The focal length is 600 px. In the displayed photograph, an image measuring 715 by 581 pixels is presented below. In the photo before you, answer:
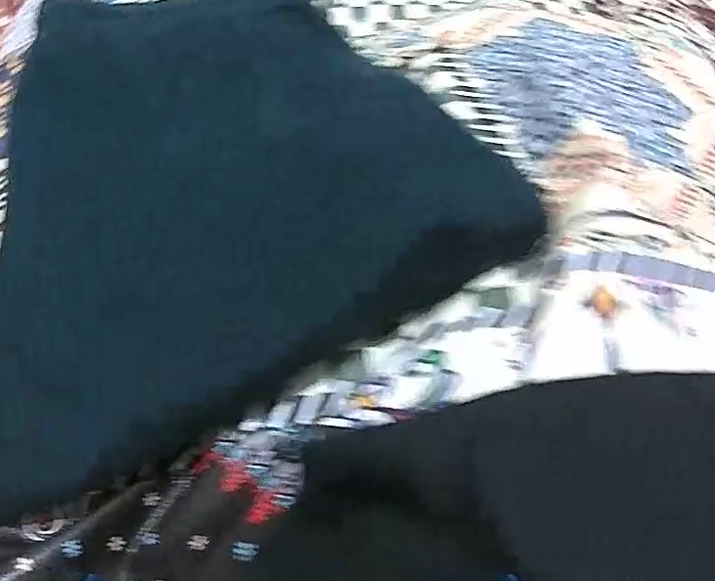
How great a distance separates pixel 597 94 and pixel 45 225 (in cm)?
26.4

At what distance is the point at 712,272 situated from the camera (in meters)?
0.19

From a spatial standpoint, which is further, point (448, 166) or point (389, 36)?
point (389, 36)

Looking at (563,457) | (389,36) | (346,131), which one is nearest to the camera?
(563,457)

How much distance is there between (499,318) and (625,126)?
0.13m

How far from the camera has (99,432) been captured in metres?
0.20

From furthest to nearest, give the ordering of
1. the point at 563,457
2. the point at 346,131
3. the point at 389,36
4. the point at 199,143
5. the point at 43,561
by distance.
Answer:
1. the point at 389,36
2. the point at 199,143
3. the point at 346,131
4. the point at 43,561
5. the point at 563,457

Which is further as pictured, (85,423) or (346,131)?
(346,131)

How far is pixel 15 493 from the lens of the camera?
18.6cm

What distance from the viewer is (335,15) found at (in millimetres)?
433

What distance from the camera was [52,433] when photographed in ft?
0.64

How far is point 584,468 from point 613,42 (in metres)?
0.27

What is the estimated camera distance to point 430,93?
29.5cm

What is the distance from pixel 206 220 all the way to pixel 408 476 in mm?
149

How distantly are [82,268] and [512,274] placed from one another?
17.1cm

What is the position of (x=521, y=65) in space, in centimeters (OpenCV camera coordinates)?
(8.2, -11.6, 28.0)

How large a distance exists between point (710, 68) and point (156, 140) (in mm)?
325

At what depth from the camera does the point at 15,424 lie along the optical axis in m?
0.20

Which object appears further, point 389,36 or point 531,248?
point 389,36

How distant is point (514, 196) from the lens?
0.20m

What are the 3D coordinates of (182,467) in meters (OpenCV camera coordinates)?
(-0.065, 0.065, 0.210)

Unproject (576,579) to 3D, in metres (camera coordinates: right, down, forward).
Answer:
(0.046, 0.056, 0.106)

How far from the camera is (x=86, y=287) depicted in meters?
0.23
